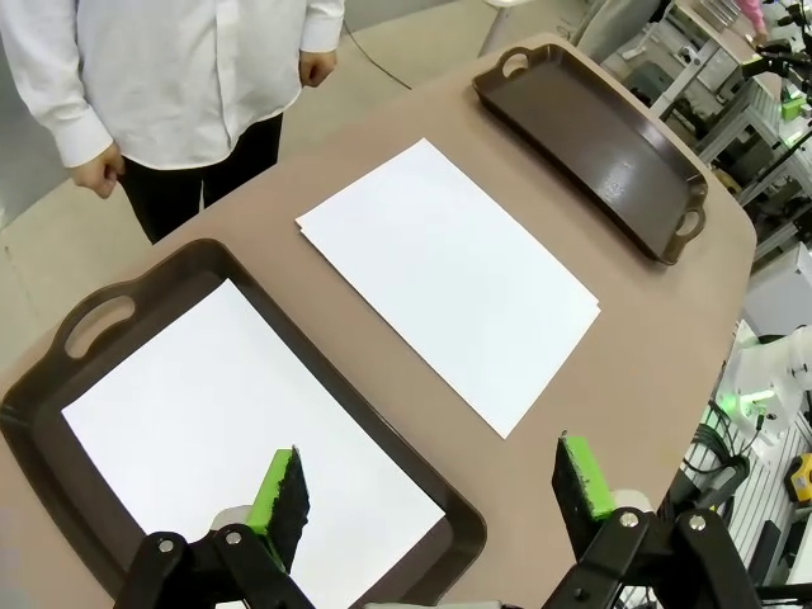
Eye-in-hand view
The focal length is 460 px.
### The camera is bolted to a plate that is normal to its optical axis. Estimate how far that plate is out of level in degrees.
28

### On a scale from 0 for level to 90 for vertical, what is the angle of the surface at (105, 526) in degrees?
3

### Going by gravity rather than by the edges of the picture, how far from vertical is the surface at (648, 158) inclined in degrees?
87

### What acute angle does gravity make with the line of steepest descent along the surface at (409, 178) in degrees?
89

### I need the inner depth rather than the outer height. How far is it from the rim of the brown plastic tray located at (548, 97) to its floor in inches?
1

